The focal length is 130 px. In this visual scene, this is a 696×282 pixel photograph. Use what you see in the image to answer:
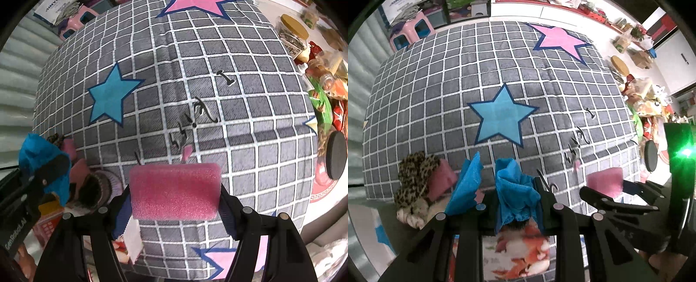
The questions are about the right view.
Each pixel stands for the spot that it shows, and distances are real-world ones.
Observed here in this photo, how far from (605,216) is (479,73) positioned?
30.6 centimetres

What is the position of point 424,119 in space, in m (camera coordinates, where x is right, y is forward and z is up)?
(-0.194, 0.218, 0.057)

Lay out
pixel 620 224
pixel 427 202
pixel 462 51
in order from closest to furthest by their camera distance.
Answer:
pixel 620 224
pixel 427 202
pixel 462 51

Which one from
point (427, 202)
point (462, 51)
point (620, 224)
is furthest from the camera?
point (462, 51)

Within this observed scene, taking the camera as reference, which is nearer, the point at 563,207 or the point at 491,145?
the point at 563,207

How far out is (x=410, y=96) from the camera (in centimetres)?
21.6

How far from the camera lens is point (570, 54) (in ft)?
0.954

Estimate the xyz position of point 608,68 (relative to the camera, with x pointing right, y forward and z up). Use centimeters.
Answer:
(29.5, 30.7, 26.2)

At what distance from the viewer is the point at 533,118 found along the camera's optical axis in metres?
0.249

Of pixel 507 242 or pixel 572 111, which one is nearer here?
pixel 507 242

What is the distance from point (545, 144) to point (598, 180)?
124 mm

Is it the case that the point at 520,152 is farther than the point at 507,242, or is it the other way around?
the point at 520,152

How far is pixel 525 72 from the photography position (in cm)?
26.0

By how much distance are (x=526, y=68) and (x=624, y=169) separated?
1.140 ft

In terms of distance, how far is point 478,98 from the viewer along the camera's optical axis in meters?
0.240

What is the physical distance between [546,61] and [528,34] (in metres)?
0.120

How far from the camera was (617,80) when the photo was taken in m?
0.412

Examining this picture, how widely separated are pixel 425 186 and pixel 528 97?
248 mm

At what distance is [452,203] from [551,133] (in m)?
0.214

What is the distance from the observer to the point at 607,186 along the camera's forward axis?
14.3cm

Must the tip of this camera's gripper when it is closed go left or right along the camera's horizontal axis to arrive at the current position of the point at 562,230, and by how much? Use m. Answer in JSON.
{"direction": "right", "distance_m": 0.023}

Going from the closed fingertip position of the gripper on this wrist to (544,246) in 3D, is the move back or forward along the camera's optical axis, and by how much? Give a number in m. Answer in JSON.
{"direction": "forward", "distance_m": 0.025}

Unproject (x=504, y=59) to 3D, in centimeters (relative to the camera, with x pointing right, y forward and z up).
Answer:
(-3.4, 25.8, 20.3)

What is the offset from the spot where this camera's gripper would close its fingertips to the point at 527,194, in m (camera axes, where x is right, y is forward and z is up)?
(0.006, -0.045, 0.004)

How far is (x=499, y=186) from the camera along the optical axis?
86 mm

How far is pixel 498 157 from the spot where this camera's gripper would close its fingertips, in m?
0.108

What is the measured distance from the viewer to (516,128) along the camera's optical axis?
24.2cm
